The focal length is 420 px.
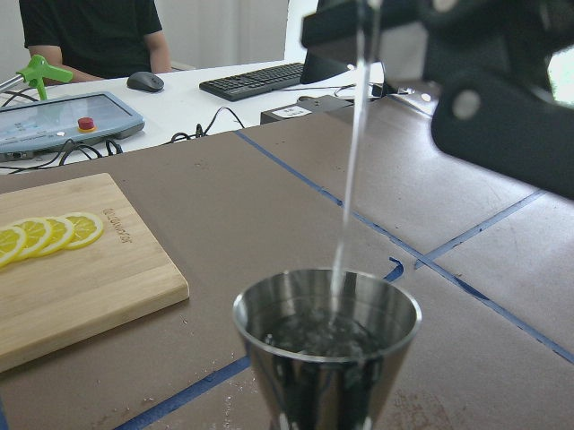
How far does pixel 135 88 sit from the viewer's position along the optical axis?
1.15 metres

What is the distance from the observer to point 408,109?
878 millimetres

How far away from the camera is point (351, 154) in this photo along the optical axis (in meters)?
0.66

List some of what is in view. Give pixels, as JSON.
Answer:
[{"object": "jigger", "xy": [327, 357]}]

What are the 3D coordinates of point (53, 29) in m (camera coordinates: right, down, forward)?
(-0.787, -0.634, 1.395)

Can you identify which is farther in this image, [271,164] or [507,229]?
[271,164]

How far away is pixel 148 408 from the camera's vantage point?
291 mm

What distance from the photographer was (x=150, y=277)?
0.37m

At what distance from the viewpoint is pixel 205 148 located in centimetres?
64.4

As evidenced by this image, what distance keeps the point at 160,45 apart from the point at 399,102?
3.648ft

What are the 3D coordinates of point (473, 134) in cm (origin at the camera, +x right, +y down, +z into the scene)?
(3.2, -1.4, 7.1)

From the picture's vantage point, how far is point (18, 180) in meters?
0.51

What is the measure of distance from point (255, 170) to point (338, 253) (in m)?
0.21

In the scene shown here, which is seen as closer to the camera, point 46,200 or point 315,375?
point 315,375

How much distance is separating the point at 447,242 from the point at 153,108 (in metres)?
0.81

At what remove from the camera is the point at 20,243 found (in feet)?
1.24

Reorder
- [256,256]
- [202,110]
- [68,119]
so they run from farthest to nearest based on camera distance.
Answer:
1. [202,110]
2. [68,119]
3. [256,256]

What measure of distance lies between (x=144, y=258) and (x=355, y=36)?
13.52 inches
